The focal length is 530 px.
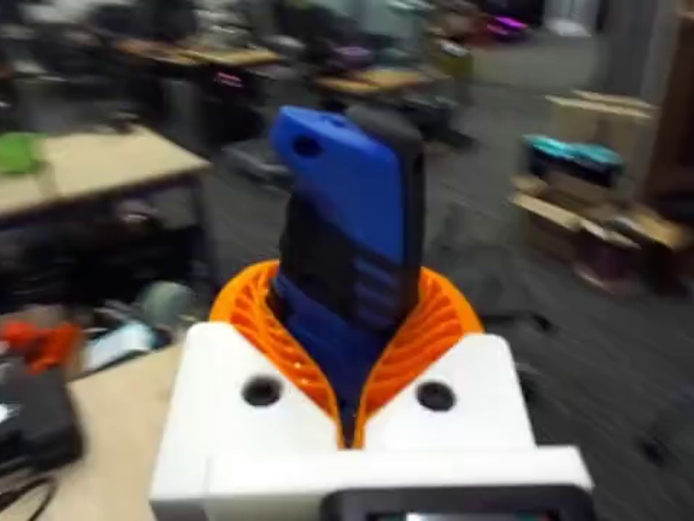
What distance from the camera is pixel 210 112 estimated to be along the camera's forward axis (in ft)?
16.911

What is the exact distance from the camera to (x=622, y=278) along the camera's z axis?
2986mm

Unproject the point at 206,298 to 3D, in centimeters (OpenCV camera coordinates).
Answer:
(-68.9, 18.7, 256.6)

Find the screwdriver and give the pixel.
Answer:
(347, 246)

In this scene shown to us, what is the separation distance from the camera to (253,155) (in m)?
4.879

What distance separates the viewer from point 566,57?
19.045ft

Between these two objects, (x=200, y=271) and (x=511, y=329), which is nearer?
(x=200, y=271)

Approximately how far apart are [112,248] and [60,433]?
6.263 ft

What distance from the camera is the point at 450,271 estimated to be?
3209 millimetres

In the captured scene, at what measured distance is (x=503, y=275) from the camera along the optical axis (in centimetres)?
317.3

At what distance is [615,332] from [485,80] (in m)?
4.350

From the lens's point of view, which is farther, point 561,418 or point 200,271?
point 200,271

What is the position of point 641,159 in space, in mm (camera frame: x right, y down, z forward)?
(1603, -550, 2925)

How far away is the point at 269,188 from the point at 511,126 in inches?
115.45

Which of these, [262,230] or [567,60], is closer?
[262,230]

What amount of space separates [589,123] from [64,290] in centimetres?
300.0

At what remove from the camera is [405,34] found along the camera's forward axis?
4.955m

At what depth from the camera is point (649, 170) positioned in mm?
2897
